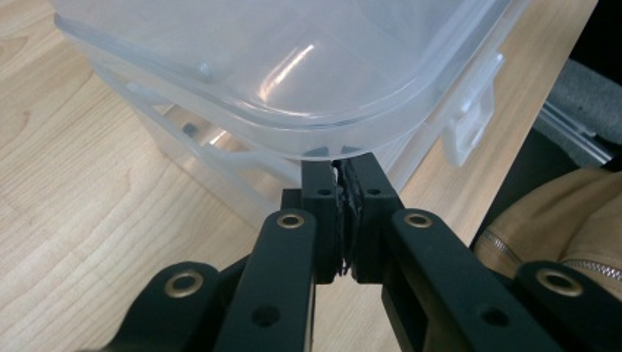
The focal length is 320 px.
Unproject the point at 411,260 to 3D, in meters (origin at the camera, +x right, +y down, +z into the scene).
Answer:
(0.020, 0.017, 0.064)

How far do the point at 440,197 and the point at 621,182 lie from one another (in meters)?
0.221

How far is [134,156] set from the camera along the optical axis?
0.257 meters

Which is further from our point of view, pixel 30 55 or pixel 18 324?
pixel 30 55

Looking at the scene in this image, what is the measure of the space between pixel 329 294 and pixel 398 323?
7.03 inches

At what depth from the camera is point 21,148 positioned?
0.246 m

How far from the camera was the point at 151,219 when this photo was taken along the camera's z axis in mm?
242

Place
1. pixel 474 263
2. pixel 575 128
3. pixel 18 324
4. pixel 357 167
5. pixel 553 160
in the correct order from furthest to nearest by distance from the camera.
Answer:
pixel 575 128, pixel 553 160, pixel 18 324, pixel 357 167, pixel 474 263

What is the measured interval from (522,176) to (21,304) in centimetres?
48.9

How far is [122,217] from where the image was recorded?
239 mm

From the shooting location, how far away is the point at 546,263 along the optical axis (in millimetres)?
62

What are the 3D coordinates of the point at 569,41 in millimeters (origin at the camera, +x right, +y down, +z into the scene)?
(319, -166, 389)

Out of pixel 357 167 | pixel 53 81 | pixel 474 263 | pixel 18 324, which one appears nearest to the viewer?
pixel 474 263

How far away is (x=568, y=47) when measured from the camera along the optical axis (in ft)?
1.263

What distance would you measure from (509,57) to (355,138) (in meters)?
0.353

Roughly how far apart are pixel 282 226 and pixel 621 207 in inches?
13.56

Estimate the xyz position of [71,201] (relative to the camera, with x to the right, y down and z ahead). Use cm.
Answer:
(-18.1, 1.9, 23.8)

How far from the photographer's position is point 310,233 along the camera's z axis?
2.89 inches

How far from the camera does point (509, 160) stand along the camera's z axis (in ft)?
1.028

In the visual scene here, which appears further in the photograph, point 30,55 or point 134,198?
point 30,55

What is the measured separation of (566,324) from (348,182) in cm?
6.1

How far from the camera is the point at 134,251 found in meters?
0.232

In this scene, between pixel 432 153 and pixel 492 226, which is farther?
pixel 492 226
